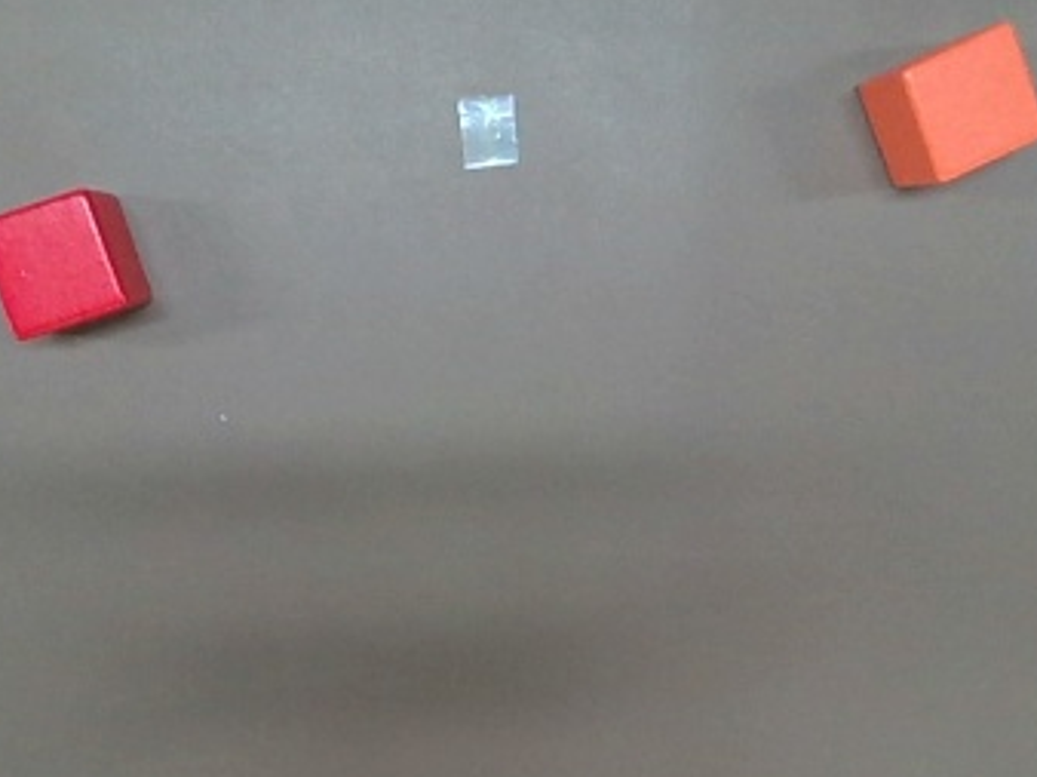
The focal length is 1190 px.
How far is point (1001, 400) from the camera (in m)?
0.554
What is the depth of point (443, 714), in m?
0.573
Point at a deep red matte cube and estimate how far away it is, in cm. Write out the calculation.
Pixel: (65, 268)
Edge pixels: (42, 200), (82, 320)
Span in the image = √((82 − 42)² + (320 − 200)²) = 126 px
Real span ≈ 4.8 cm
Distance = focal length × real span ÷ span in the image = 1190 × 4.8 ÷ 126 = 45.3 cm
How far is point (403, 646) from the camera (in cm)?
56.5
